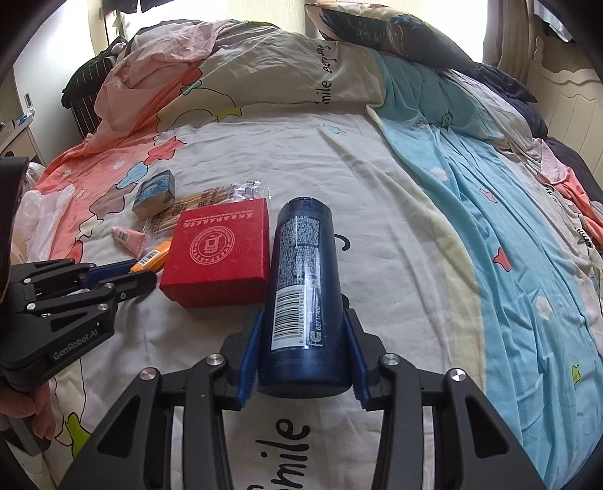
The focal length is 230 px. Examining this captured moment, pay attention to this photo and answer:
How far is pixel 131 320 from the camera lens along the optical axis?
0.143 metres

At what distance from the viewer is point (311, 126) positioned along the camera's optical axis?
1.041ft

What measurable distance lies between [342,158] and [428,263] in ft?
0.532

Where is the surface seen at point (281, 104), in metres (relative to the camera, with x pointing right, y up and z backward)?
(-0.038, 0.283, -0.358)

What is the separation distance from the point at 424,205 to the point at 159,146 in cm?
41.5

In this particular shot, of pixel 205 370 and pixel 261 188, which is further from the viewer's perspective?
pixel 261 188

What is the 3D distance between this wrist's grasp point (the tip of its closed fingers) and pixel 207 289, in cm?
6.1

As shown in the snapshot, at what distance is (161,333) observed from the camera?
13.9 cm

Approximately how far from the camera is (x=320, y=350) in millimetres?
86

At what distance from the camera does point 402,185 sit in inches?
8.66

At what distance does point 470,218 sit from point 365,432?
19.7 centimetres

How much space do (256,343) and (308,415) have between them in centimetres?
6.6

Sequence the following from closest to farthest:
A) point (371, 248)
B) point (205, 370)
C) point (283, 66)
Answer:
point (205, 370) < point (371, 248) < point (283, 66)

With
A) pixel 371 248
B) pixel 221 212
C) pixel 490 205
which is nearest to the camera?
pixel 221 212

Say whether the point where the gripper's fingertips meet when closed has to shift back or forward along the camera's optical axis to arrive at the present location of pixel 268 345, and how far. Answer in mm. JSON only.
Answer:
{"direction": "back", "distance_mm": 38}

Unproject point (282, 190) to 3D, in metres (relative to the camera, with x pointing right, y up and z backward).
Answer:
(-0.020, 0.068, -0.225)

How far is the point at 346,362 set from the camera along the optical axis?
0.088 metres

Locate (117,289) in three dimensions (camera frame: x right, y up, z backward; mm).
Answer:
(-125, -21, -119)

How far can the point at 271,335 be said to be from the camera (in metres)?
0.093

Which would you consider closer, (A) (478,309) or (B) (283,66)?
(A) (478,309)

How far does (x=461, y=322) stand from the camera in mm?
135

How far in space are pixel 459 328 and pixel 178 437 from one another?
7.88 inches

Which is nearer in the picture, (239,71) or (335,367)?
(335,367)

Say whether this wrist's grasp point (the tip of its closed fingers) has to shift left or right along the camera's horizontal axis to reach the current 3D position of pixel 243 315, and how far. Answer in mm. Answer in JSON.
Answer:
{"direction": "left", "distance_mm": 40}

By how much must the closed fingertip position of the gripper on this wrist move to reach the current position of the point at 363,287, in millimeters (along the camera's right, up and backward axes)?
(44, 15, -34)

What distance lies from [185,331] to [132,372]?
0.059m

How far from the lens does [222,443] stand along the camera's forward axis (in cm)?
4.4
